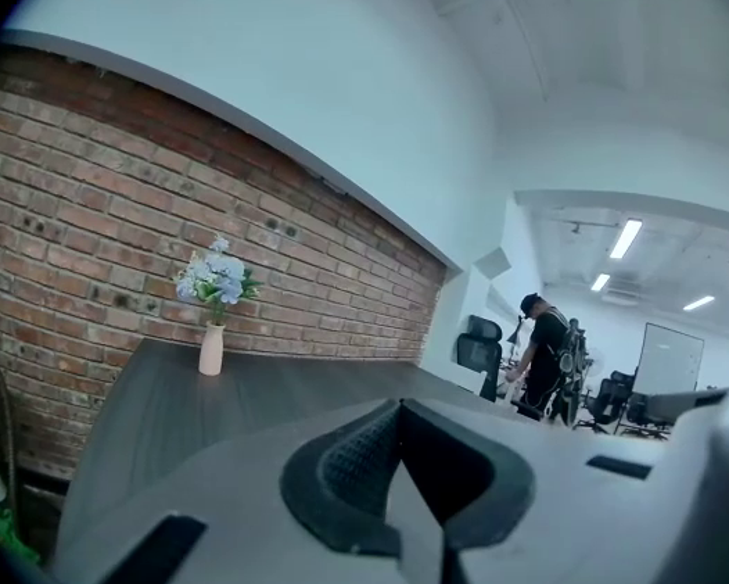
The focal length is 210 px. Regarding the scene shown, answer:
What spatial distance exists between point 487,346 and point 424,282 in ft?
2.20

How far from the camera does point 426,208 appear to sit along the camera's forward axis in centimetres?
94.6

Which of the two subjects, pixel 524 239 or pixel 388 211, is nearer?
pixel 388 211

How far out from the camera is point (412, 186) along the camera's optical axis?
860mm

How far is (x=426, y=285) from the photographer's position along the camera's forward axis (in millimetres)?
1280

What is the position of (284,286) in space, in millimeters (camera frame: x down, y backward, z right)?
(-20, -749, -289)

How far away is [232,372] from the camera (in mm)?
527

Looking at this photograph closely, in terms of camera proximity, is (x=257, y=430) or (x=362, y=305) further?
(x=362, y=305)

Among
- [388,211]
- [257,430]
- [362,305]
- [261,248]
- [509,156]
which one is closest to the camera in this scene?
[257,430]

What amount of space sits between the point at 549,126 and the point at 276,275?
2.23m

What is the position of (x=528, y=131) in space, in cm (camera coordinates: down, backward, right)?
(-139.6, -118.1, 133.5)

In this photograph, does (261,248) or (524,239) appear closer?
(261,248)

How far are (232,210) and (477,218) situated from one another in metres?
1.45

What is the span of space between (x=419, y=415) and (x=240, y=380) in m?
0.57

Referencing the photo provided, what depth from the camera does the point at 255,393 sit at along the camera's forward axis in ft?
1.55

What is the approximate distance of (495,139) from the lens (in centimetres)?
138.5

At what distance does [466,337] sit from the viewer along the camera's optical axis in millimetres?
1257

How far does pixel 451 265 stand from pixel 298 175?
39.90 inches

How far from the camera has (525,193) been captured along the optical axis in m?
1.19

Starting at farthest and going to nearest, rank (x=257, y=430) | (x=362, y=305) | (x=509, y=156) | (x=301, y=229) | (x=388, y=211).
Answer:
(x=509, y=156), (x=362, y=305), (x=388, y=211), (x=301, y=229), (x=257, y=430)

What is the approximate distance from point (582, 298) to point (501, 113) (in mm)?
5027

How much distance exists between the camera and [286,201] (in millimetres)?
694

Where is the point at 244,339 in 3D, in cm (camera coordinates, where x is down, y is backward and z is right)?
(16.0, -68.3, -41.7)
